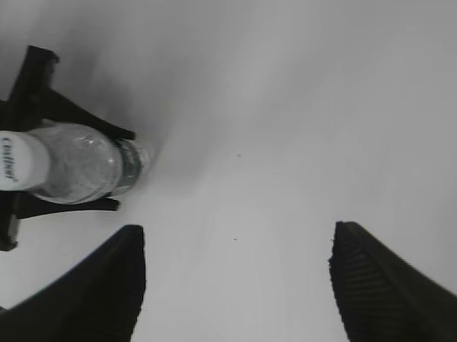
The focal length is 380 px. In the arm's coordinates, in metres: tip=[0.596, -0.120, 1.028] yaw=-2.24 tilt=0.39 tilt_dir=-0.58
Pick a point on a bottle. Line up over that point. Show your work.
Bottle: pixel (87, 164)
Going straight down, the gripper lands at: (246, 189)
Offset right in the picture ≈ -0.106 m
Offset up in the picture ≈ 0.026 m
Picture right, in the arm's axes = (cos(yaw), sin(yaw)) = (cos(-2.24), sin(-2.24)) = (-0.620, -0.784)
Picture up, in the arm's axes = (-sin(yaw), cos(yaw)) = (0.784, -0.620)
Move = offset right * picture right + offset up * picture up = -0.106 * (-0.620, -0.784) + 0.026 * (0.784, -0.620) = (0.086, 0.067) m
Target = tip + move = (0.596, -0.120) + (0.086, 0.067) = (0.682, -0.053) m
Distance to move = sqrt(0.086^2 + 0.067^2) = 0.109 m
Lined up before the move (within 0.02 m)? 0.109 >= 0.02, so no
